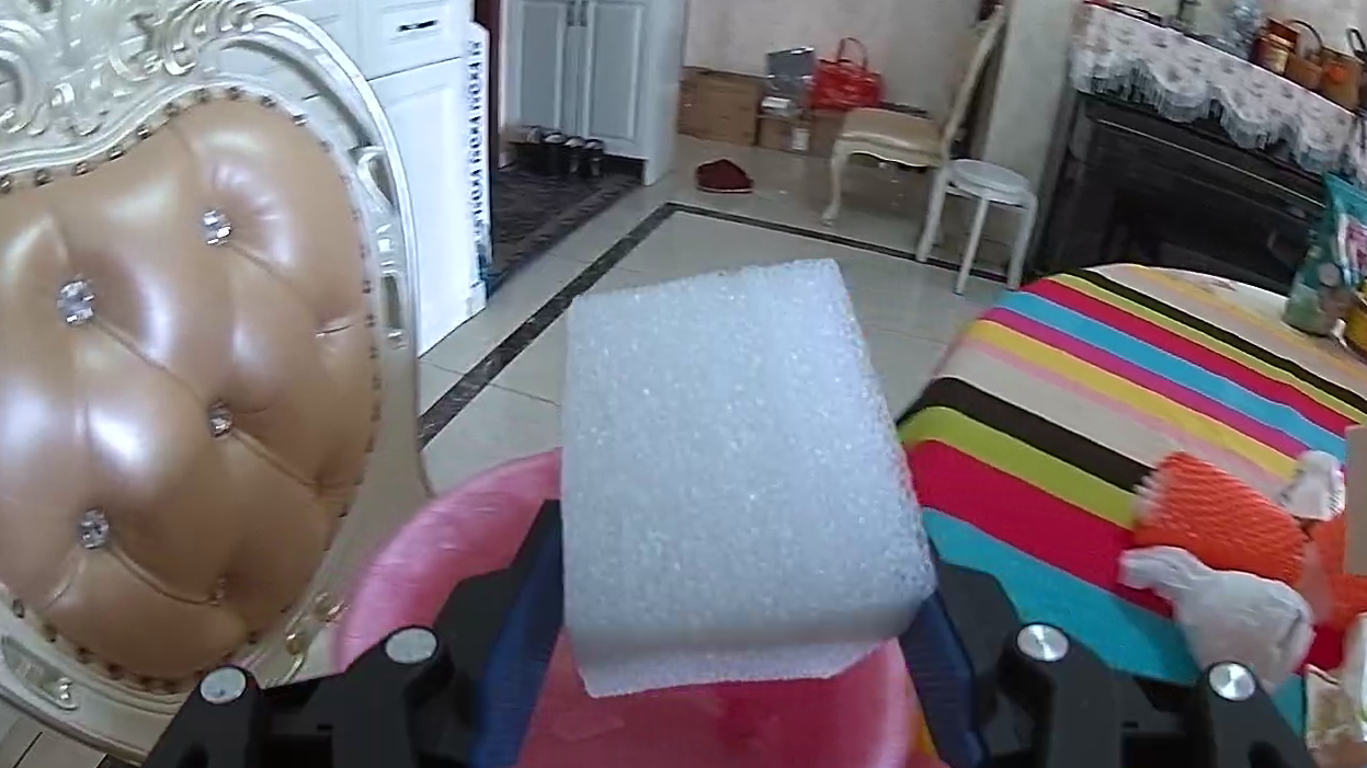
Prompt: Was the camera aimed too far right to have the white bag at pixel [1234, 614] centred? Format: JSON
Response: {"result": "no"}

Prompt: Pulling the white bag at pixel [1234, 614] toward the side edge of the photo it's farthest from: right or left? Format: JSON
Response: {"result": "left"}

